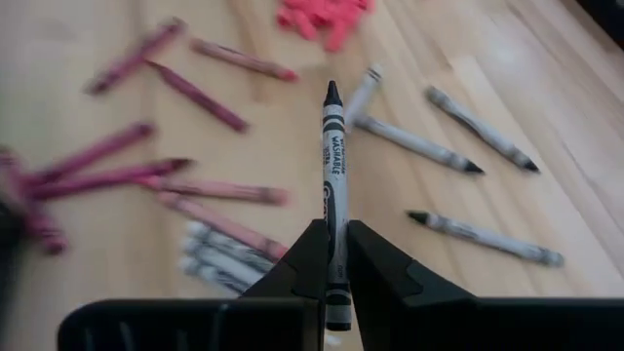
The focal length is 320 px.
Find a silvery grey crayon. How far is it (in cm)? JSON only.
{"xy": [436, 96], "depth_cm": 23.1}
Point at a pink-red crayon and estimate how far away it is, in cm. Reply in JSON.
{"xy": [172, 28], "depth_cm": 25.1}
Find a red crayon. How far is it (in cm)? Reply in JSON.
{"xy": [180, 84], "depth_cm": 22.5}
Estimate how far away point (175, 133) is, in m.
0.21
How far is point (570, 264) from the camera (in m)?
0.19
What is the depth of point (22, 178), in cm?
18.9
